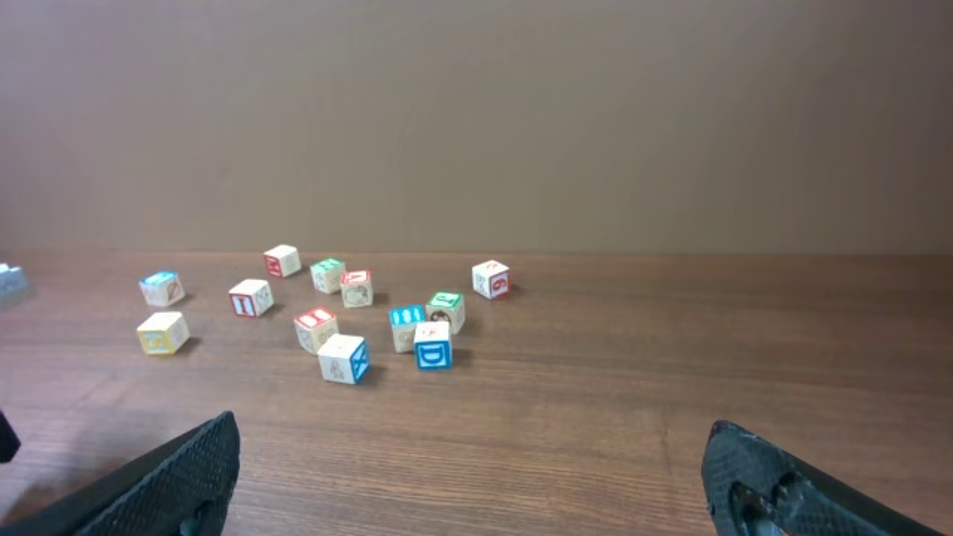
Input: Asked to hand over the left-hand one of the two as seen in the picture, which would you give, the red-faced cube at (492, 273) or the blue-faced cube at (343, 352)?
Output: The blue-faced cube
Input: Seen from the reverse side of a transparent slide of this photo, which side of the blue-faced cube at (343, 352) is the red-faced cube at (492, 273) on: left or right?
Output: Left
